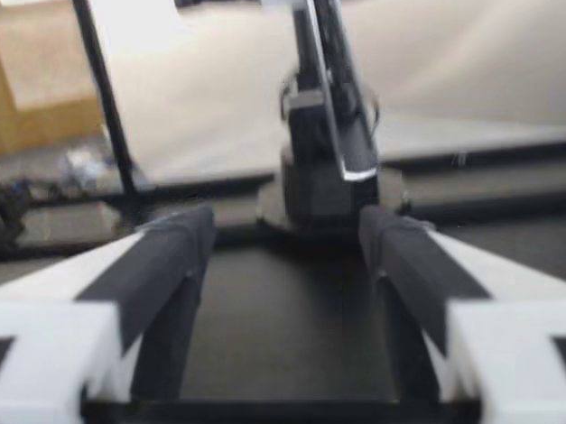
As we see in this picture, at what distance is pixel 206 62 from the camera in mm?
928

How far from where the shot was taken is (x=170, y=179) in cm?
94.4

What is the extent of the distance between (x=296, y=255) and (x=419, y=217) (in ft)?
0.555

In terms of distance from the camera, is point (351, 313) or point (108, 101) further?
point (108, 101)

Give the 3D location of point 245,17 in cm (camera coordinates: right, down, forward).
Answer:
(-5.9, -30.5, 90.4)

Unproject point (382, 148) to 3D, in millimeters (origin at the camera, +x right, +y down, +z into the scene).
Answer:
(173, -111, 1005)

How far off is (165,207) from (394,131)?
17.70 inches

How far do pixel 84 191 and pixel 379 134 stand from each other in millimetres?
526

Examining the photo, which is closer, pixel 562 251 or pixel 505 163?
pixel 562 251

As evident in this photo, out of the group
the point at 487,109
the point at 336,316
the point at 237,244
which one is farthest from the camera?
the point at 487,109

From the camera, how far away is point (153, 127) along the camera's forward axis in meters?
0.943

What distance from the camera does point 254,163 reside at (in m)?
1.017

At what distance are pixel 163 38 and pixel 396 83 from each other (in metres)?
0.419

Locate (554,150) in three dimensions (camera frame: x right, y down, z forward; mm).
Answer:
(415, -95, 879)

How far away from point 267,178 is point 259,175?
0.014m

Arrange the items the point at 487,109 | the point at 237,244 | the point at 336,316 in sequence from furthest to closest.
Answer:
the point at 487,109 → the point at 237,244 → the point at 336,316

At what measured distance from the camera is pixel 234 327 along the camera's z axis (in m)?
0.570

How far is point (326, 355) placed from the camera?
1.695ft

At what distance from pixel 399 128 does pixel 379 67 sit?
0.118 m

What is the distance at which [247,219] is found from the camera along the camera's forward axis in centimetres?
78.6

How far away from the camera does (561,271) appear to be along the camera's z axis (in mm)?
595

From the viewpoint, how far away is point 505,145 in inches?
35.12

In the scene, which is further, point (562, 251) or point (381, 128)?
point (381, 128)
